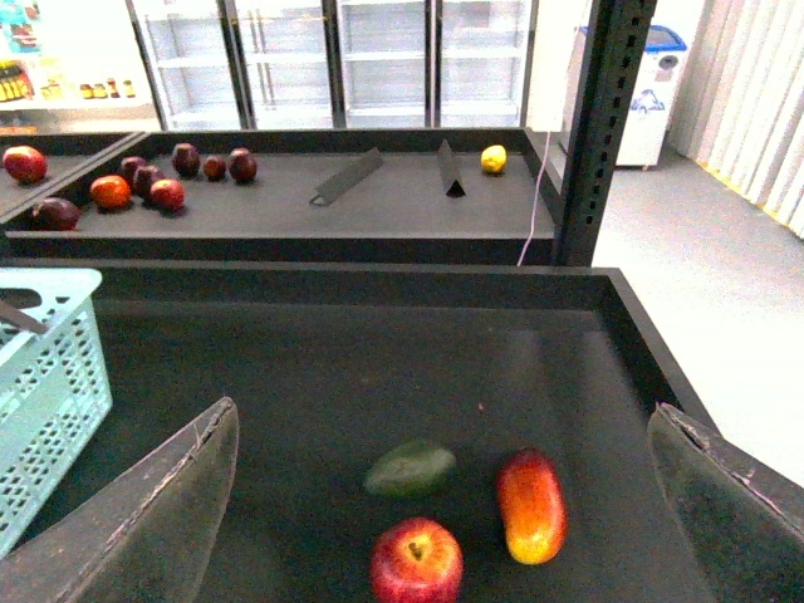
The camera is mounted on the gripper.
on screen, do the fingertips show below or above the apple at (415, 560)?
above
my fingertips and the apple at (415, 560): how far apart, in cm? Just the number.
36.5
